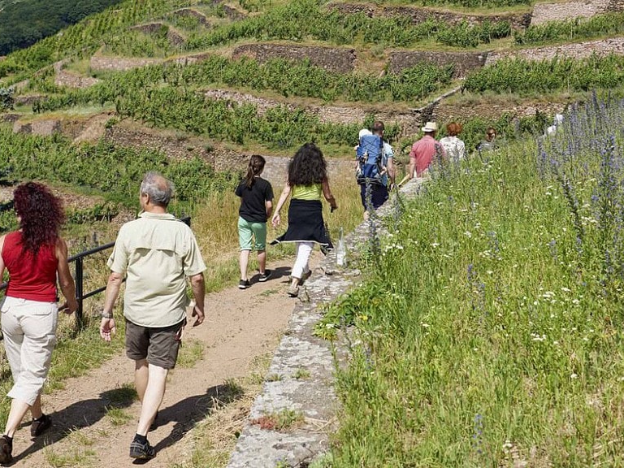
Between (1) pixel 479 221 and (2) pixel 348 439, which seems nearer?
(2) pixel 348 439

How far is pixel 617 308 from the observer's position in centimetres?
328

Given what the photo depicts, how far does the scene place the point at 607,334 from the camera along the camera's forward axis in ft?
10.4

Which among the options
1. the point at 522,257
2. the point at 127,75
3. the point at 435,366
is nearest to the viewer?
the point at 435,366

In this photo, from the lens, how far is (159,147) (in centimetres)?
3007

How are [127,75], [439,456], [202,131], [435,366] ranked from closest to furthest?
[439,456], [435,366], [202,131], [127,75]

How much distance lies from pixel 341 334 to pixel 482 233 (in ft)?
5.00

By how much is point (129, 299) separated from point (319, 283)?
4.45 feet

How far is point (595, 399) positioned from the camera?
2837 mm

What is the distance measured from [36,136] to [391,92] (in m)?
17.9

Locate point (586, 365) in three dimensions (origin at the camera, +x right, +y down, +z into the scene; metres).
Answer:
(1.21, 0.58, 3.04)

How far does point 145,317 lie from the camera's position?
457cm

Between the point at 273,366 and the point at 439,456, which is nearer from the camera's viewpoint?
the point at 439,456

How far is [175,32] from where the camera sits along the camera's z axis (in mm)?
42518

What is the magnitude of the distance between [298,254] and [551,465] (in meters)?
5.31

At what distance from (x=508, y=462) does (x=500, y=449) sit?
0.06 meters

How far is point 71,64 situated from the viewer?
153 ft

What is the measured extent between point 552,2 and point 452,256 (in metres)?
29.6

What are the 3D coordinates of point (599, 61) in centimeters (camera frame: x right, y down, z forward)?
(1048, -630, 2519)

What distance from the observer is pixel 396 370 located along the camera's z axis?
11.0ft

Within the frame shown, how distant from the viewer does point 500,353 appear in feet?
10.6

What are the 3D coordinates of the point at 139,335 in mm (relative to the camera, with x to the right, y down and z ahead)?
(-1138, 673, 4613)

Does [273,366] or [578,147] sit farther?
[578,147]
